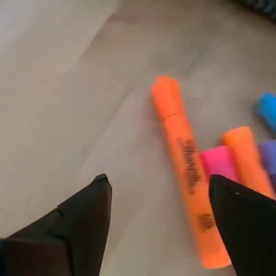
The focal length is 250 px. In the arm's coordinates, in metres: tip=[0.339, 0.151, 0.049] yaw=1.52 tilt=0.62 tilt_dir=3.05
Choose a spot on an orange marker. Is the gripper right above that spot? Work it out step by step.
Orange marker: at (183, 160)
Going straight down, the gripper lands at: (149, 192)
Gap right in the image ≈ 0.019 m
Gap up in the image ≈ 0.017 m
Image right, in the arm's axes = (cos(yaw), sin(yaw)) = (cos(1.52), sin(1.52)) = (0.051, 0.999)
Image up, in the arm's axes = (-sin(yaw), cos(yaw)) = (-0.999, 0.051)
Move = gap right · image right + gap up · image up = 0.019 · (0.051, 0.999) + 0.017 · (-0.999, 0.051) = (-0.016, 0.020) m
Target = tip + move = (0.339, 0.151) + (-0.016, 0.020) = (0.323, 0.171) m
Length of the move = √((-0.016)² + 0.020²) = 0.026 m
Lined up (within 0.02 m)? 0.026 ≥ 0.02, so no
